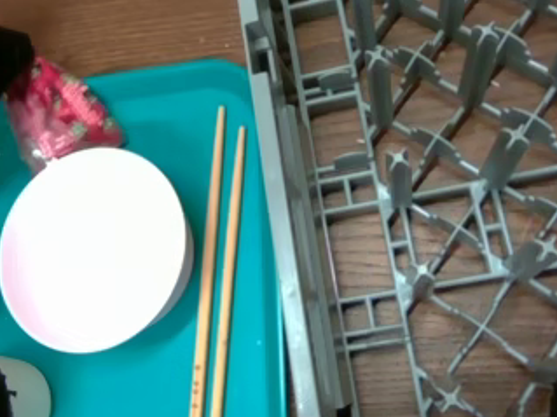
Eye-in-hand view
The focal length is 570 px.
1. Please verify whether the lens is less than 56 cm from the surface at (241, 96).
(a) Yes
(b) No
a
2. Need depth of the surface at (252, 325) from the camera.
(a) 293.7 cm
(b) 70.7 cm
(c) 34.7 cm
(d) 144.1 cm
c
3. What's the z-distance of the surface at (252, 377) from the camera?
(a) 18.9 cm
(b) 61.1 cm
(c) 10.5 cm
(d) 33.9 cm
d
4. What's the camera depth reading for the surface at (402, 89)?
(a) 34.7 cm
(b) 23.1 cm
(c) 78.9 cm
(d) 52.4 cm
a
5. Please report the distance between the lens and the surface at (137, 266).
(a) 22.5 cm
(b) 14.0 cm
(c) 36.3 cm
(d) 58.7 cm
c
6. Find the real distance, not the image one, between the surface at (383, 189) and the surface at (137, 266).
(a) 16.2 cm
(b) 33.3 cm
a
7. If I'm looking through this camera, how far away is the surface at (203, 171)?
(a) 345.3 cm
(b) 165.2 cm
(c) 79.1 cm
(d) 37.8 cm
d
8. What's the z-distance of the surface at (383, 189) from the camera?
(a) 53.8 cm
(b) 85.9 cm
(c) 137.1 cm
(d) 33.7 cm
d
